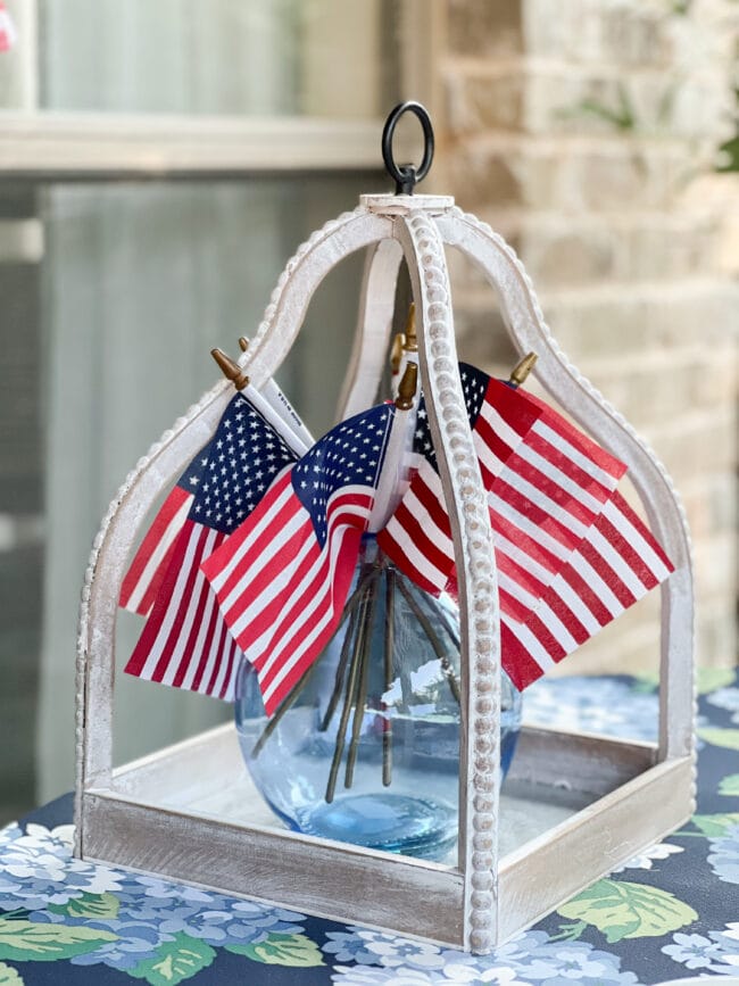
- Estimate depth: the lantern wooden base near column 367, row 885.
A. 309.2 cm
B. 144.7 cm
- B
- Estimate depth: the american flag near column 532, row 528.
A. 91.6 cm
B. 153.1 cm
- B
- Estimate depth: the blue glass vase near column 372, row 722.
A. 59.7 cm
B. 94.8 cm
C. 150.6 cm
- C
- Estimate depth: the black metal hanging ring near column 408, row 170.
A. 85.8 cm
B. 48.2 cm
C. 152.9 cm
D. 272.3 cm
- C
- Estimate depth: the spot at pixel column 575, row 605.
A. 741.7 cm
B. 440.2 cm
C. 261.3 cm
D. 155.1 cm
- D
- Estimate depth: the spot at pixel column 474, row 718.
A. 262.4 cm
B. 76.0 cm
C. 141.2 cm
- C
